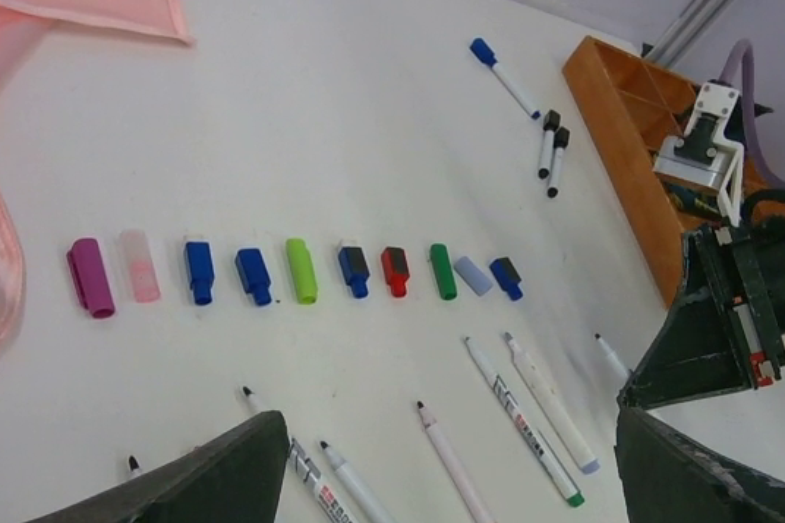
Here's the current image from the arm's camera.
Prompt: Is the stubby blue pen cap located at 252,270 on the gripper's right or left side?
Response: Left.

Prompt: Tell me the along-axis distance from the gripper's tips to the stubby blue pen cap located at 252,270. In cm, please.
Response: 16.0 cm.

